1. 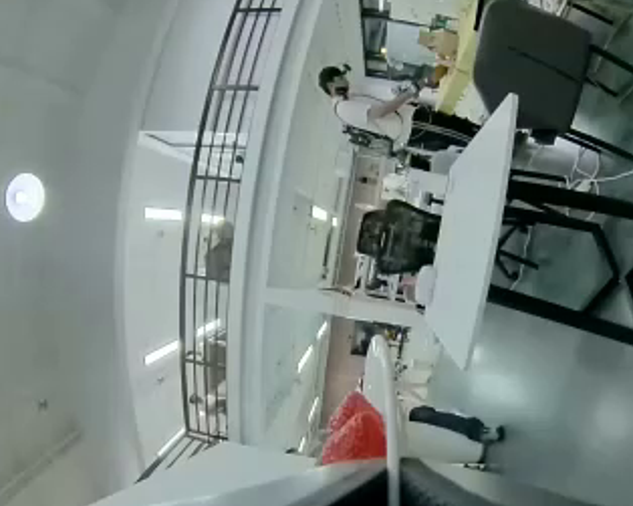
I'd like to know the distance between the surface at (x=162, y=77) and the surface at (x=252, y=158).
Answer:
The actual distance between the surface at (x=162, y=77) and the surface at (x=252, y=158) is close to 8.1 feet.
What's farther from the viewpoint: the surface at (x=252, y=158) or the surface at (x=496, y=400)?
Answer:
Given the surface at (x=252, y=158) and the surface at (x=496, y=400), the farther one from the lens is the surface at (x=252, y=158).
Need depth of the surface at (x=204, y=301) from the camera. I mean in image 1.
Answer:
The depth of the surface at (x=204, y=301) is 14.8 feet.
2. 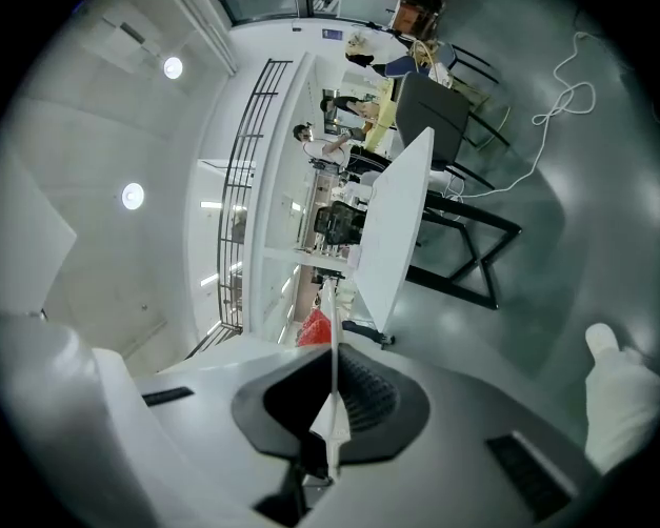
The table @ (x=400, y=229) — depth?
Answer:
The camera is separated from the table @ (x=400, y=229) by 1.7 feet.
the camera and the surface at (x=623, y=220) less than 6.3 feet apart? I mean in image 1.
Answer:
yep
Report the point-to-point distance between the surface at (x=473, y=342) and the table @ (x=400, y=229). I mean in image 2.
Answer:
A straight line from the surface at (x=473, y=342) to the table @ (x=400, y=229) would be 3.0 feet long.
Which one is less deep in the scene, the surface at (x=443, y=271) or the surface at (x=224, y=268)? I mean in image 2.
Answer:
Between the surface at (x=443, y=271) and the surface at (x=224, y=268), the one more in the foreground is the surface at (x=443, y=271).
